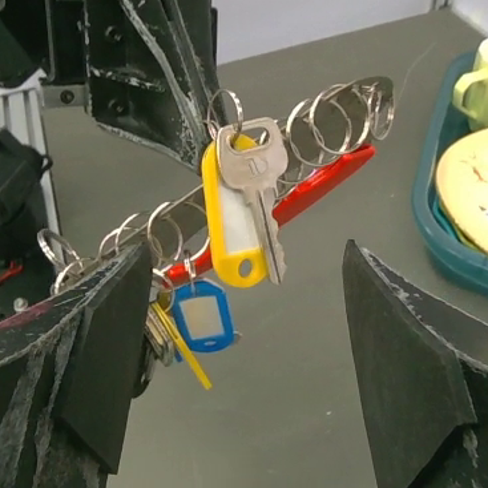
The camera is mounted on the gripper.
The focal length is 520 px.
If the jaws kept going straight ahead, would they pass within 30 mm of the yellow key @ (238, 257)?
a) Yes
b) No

a)

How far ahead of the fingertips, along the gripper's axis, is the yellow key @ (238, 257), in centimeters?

0.6 cm

